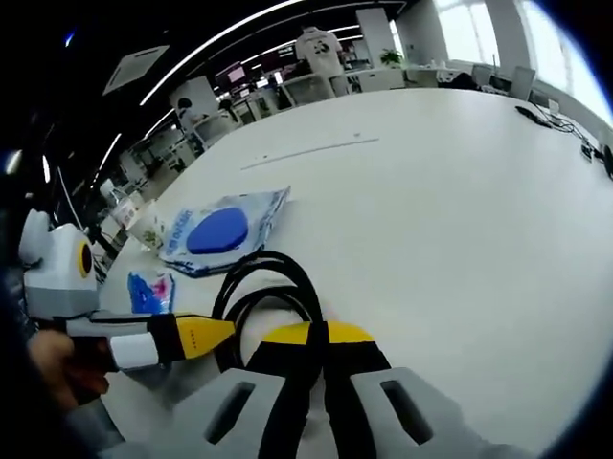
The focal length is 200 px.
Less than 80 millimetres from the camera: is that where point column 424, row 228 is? No
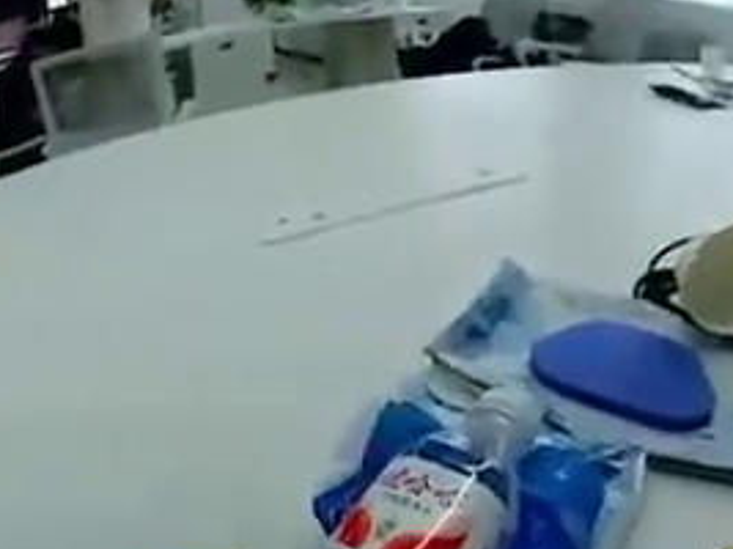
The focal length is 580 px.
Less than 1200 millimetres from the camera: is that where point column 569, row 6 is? No
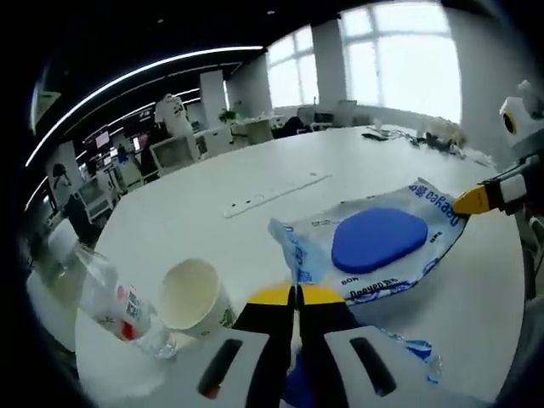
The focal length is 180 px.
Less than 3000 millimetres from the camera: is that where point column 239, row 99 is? No
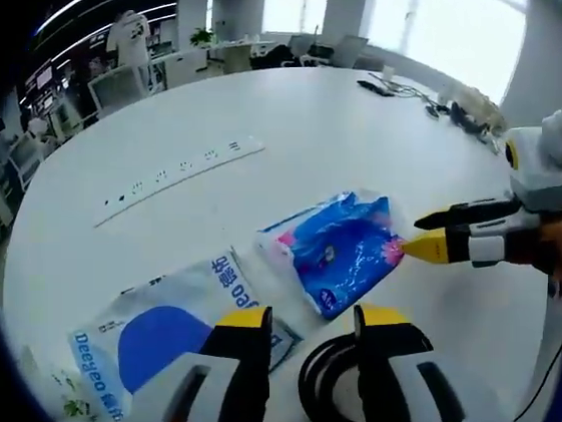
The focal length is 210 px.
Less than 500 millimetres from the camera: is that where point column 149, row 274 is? Yes
